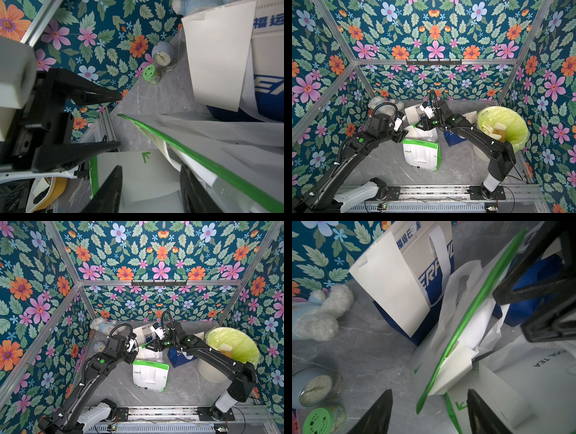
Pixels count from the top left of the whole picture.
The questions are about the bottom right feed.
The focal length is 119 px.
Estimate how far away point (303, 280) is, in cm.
41.9
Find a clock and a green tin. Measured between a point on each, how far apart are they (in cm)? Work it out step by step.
Clock: at (309, 386), depth ≈ 29.1 cm
Green tin: at (324, 419), depth ≈ 28.6 cm
Difference in the image plane ≈ 8.3 cm
Depth difference = 29.1 − 28.6 = 0.5 cm
Total distance = √(difference in the image plane² + depth difference²) = √(8.3² + 0.5²) = 8.3 cm
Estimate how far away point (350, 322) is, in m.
0.42
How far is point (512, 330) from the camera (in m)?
0.36
